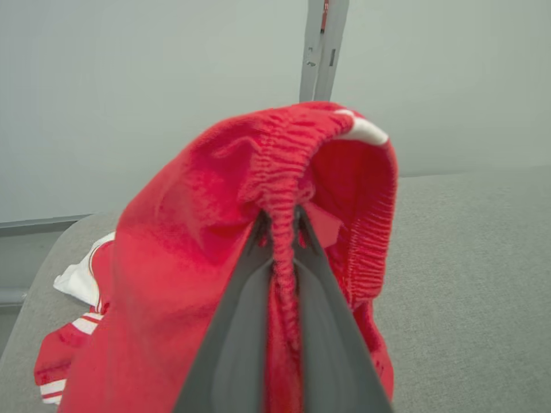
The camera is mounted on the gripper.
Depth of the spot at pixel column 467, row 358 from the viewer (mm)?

roughly 294 millimetres

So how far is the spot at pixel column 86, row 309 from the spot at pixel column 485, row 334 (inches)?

roughly 17.8 inches

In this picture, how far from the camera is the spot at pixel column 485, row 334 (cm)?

roughly 31.2 centimetres

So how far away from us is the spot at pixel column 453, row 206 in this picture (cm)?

roughly 45.6 centimetres

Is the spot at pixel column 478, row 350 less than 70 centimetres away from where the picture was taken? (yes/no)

yes

